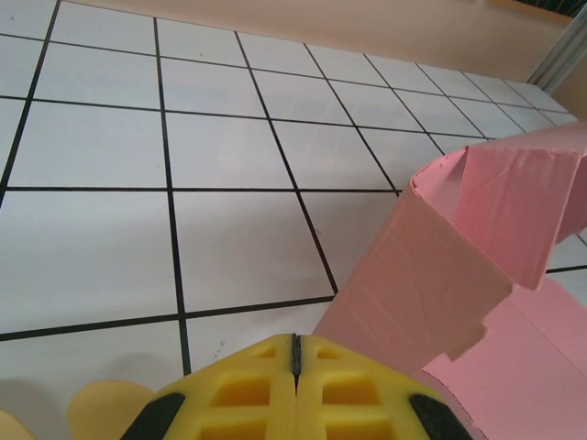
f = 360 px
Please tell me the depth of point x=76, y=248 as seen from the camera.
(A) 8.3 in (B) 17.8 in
(A)
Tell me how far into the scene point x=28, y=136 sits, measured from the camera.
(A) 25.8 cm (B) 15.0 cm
(A)
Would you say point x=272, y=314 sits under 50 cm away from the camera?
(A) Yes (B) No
(A)
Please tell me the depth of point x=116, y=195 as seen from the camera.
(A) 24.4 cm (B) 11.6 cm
(A)
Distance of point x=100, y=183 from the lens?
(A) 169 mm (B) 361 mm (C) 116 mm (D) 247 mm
(D)
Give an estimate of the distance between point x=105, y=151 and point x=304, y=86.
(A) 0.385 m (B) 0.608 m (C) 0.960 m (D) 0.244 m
(D)
